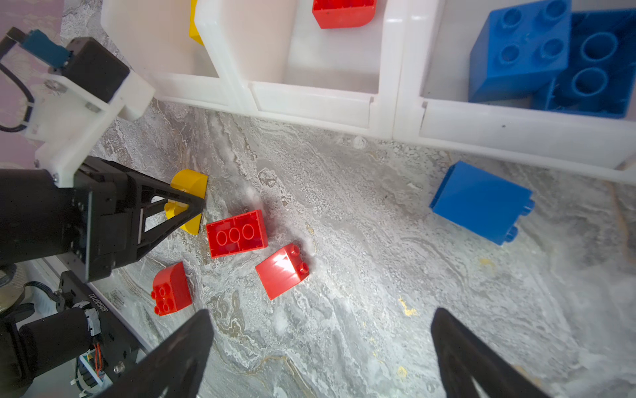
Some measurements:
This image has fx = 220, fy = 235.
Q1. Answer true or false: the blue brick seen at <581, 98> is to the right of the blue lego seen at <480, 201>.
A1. true

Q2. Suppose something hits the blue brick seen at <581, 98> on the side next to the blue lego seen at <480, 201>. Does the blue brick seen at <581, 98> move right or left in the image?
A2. right

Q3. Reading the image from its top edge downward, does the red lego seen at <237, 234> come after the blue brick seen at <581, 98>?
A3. yes

